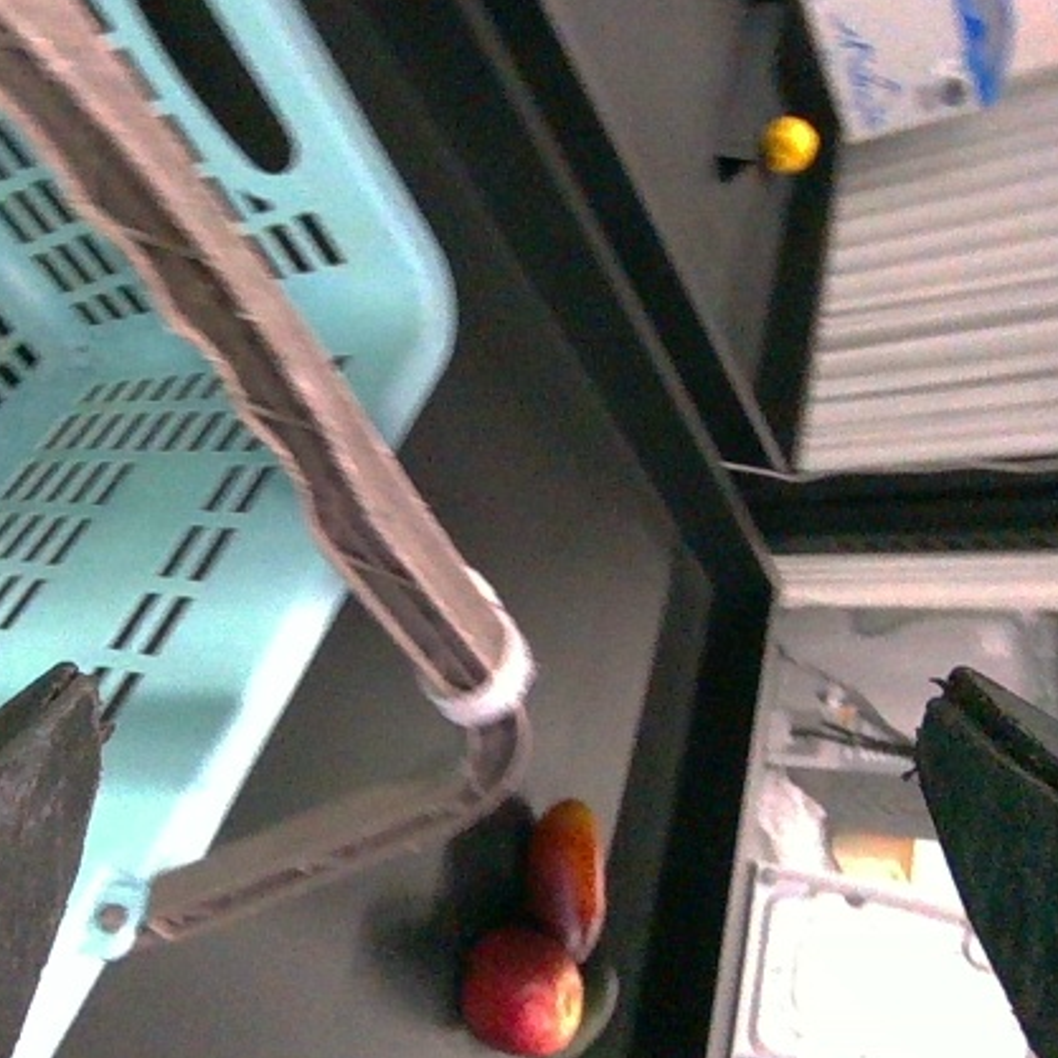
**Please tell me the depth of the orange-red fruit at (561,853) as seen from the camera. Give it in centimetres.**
73.6 cm

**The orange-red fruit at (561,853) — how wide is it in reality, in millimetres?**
56 mm

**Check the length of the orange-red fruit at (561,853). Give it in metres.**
0.102 m

